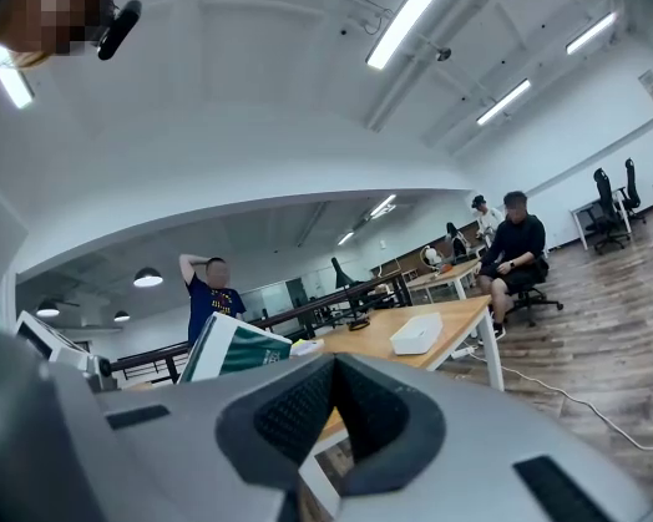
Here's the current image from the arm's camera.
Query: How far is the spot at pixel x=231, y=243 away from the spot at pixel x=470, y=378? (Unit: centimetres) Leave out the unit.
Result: 622
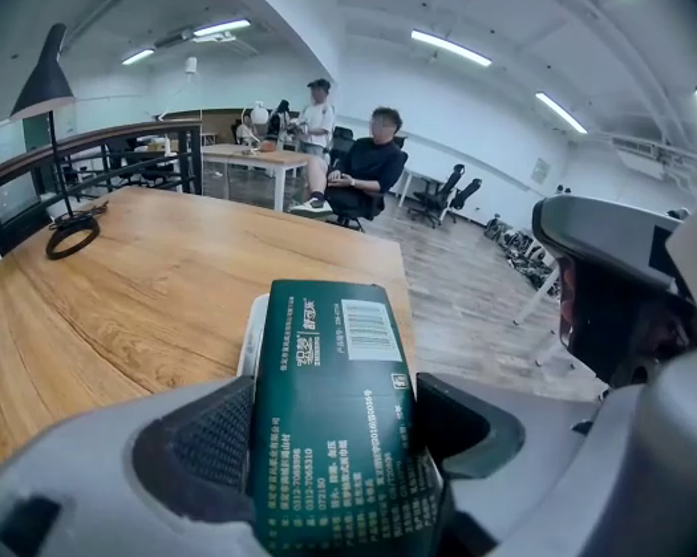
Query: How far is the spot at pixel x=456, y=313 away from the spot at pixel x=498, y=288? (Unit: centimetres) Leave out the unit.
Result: 113
